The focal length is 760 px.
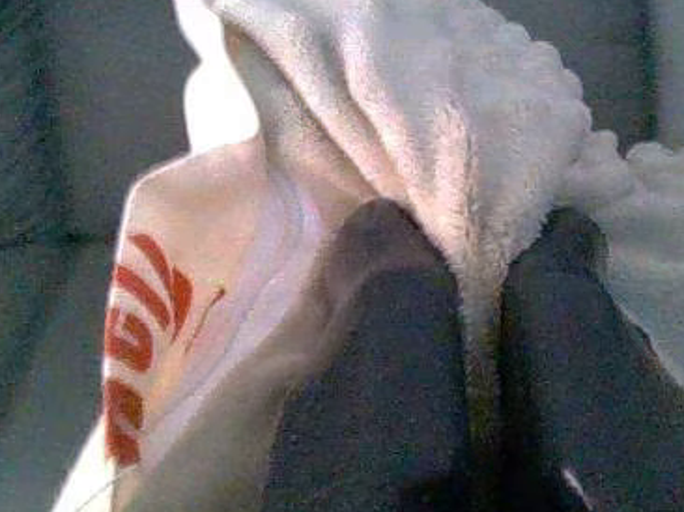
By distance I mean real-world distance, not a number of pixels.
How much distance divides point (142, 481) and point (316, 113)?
2.25 inches

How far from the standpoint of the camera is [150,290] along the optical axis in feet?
0.396

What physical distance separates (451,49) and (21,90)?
64.6cm

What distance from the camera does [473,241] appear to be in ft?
0.279

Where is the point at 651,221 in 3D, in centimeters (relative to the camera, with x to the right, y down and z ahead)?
(4.9, -0.5, 11.5)

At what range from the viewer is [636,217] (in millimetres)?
115

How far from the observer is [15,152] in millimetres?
685

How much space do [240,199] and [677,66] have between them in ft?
2.206

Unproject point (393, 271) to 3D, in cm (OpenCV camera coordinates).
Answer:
(0.5, 0.2, 7.6)

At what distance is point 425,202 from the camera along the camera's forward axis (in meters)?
0.091

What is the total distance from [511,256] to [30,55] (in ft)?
2.254

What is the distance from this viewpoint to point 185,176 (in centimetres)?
12.5

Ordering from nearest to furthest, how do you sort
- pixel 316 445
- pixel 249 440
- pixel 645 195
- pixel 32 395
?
pixel 316 445
pixel 249 440
pixel 645 195
pixel 32 395

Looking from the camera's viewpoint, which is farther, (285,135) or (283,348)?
(285,135)

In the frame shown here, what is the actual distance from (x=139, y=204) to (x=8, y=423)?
494mm

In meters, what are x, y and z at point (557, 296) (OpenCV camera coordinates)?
(0.021, 0.004, 0.072)

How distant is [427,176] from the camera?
0.304ft

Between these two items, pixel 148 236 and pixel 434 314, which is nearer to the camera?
pixel 434 314

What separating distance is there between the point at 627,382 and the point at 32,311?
0.645 meters

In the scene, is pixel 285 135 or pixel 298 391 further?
pixel 285 135

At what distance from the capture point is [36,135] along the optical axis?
690 millimetres

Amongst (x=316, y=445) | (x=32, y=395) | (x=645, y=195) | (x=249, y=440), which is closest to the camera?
(x=316, y=445)

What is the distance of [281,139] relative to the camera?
0.396 feet
